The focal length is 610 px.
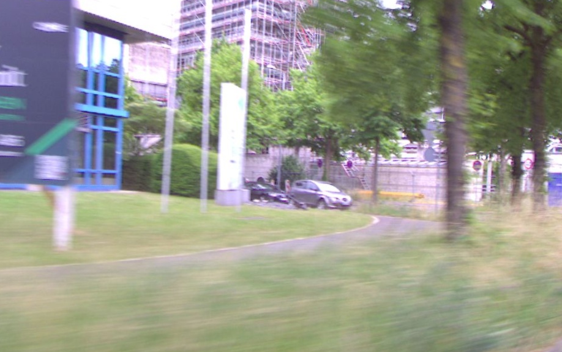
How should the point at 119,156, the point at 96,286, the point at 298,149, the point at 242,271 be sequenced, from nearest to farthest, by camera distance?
1. the point at 96,286
2. the point at 242,271
3. the point at 119,156
4. the point at 298,149

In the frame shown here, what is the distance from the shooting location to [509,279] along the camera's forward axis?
17.7 feet

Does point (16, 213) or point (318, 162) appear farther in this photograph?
point (318, 162)

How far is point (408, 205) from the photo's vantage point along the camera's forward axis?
8.05 m

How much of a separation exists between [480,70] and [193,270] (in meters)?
10.9

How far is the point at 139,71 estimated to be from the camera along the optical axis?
236 feet

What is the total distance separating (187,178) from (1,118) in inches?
627

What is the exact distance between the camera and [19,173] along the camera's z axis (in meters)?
10.1

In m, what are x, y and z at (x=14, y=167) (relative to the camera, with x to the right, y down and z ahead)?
(-4.43, -0.13, 10.07)

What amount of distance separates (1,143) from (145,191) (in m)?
16.1

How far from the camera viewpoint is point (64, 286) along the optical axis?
4.72 m

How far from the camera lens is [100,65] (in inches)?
1003

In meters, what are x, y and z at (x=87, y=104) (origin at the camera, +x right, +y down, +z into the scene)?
(-7.88, -2.79, 24.84)

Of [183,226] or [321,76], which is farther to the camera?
[183,226]

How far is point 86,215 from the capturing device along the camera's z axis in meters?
14.6

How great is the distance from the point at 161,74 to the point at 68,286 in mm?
71638

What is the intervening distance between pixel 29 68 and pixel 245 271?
629cm

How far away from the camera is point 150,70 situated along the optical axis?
73.0 meters

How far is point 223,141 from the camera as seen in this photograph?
23718 millimetres

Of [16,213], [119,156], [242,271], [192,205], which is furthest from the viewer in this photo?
[119,156]

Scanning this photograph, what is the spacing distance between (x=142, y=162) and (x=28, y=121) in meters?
20.5

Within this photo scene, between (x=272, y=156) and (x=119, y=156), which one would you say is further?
(x=272, y=156)

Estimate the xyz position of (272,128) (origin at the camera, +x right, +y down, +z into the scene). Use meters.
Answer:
(-0.59, -3.06, 41.10)
